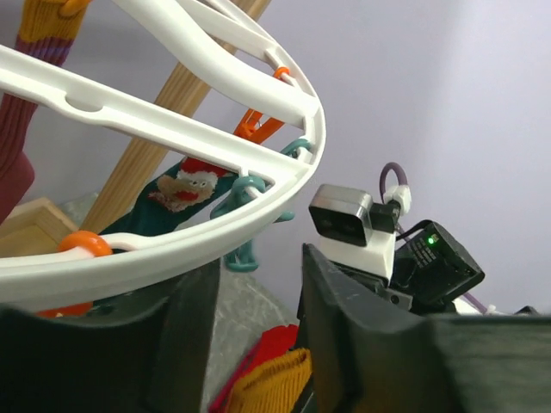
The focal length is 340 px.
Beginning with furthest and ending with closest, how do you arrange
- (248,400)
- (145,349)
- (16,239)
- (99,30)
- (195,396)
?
(16,239) > (99,30) > (248,400) > (195,396) > (145,349)

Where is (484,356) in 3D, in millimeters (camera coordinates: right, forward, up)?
(19, 31, -14)

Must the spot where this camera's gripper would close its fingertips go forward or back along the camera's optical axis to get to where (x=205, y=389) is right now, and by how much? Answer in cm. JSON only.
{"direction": "back", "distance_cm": 4.6}

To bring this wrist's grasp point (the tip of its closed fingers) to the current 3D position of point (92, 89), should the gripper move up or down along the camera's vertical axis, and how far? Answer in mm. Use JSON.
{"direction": "up", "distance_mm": 59}

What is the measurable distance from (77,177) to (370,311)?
0.695 m

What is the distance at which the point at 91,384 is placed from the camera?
0.154 ft

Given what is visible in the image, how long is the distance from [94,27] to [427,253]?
0.449 m

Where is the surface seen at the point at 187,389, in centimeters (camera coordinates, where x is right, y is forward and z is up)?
(-2.2, 8.5, -4.6)

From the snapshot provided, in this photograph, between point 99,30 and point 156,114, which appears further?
point 99,30

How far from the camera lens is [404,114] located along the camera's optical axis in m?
0.704

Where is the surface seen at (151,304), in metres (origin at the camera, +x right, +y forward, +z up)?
(-0.029, 0.080, -0.023)

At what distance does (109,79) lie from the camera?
507mm

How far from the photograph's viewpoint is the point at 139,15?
157mm

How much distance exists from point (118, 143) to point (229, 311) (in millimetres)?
428

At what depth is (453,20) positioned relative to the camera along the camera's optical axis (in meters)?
0.631

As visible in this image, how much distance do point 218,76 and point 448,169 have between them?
67.1 cm

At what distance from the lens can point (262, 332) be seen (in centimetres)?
76.9

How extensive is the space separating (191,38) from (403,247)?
240 mm

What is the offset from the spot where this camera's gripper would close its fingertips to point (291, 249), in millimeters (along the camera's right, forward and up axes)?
(50, 719, -88)

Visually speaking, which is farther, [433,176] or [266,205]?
[433,176]

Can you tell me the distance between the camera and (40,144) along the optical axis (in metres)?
0.487

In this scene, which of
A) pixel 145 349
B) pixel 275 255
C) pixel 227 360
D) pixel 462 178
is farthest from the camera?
pixel 275 255

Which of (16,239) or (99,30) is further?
(16,239)

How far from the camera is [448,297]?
29.9cm

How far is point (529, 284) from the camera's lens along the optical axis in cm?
75.2

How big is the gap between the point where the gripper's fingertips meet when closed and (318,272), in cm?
4.7
